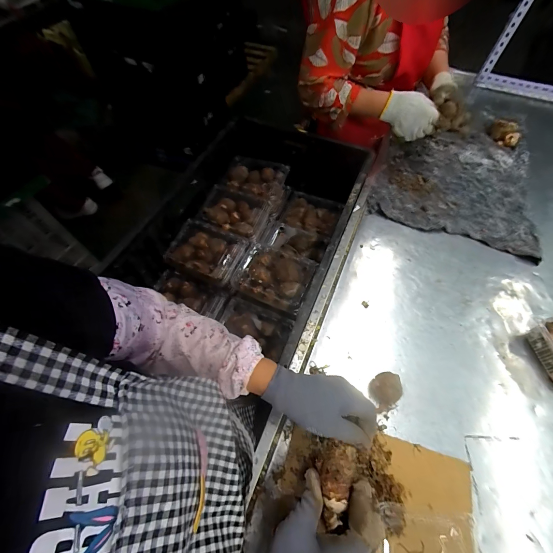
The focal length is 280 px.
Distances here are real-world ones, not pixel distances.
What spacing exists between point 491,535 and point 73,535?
0.533 metres

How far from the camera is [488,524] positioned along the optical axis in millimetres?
404

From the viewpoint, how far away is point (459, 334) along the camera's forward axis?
0.536m

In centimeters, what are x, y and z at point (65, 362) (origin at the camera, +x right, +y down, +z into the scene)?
(-13.3, 5.5, 17.8)

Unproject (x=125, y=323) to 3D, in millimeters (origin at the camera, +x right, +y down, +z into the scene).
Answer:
(-153, 48, 286)

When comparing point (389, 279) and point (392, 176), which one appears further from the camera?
point (392, 176)

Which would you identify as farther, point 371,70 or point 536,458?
point 371,70

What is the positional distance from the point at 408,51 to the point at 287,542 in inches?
32.88

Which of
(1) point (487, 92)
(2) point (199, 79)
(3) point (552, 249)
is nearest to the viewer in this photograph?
(3) point (552, 249)

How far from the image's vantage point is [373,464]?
431 mm

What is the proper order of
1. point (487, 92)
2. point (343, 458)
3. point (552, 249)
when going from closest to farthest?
1. point (343, 458)
2. point (552, 249)
3. point (487, 92)

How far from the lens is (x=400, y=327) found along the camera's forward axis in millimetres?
544

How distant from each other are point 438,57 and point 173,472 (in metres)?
0.990

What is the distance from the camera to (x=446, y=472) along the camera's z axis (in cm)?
42.6

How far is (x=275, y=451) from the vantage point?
443 mm

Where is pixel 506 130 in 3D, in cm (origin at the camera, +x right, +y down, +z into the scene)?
(62.5, -39.8, 76.5)

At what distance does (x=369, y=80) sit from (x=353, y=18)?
0.143 metres

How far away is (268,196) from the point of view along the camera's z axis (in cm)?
73.1

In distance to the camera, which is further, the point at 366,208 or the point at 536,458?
the point at 366,208

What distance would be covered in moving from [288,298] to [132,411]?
0.404 m

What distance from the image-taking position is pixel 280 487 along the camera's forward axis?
415mm

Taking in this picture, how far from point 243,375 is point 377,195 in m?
0.555

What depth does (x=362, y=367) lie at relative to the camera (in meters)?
0.511
